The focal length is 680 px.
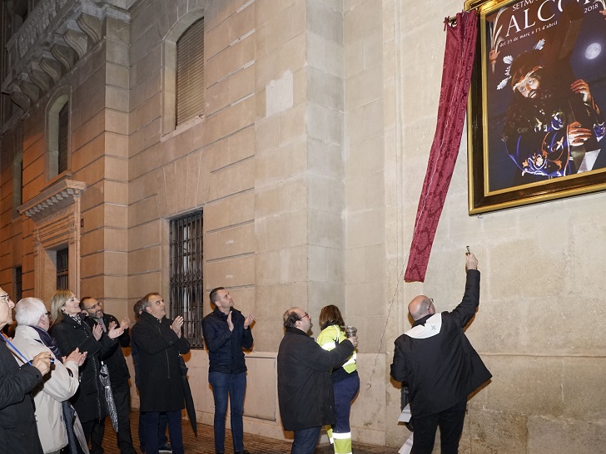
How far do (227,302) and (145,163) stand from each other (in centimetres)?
652

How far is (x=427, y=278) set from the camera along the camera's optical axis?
8191mm

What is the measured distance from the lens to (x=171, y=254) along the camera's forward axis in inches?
511

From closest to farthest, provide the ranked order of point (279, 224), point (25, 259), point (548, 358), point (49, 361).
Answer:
1. point (49, 361)
2. point (548, 358)
3. point (279, 224)
4. point (25, 259)

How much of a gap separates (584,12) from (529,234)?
228 centimetres

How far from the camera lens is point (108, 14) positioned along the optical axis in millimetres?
14626

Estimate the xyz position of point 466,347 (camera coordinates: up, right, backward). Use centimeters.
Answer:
(-109, 148, -621)

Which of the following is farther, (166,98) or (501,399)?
(166,98)

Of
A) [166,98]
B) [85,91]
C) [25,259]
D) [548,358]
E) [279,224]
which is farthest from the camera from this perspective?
[25,259]

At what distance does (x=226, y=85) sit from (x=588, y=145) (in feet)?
21.4

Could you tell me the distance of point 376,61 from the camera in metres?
9.64

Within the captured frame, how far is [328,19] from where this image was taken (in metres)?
10.0

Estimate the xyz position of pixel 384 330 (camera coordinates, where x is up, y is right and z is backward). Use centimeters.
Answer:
(-138, 108, -909)

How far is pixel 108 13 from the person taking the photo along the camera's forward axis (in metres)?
14.6

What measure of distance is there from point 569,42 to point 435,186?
6.86 feet

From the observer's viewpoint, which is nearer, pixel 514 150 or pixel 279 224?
pixel 514 150

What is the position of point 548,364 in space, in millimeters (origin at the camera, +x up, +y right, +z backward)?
(-1381, 2457, -6879)

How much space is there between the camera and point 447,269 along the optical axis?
799 cm

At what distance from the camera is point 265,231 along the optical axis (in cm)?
1013

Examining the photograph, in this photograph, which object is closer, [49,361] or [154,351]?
[49,361]

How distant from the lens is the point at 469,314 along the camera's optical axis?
6.25m

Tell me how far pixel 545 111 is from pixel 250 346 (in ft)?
14.3

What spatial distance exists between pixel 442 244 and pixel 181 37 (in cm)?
777
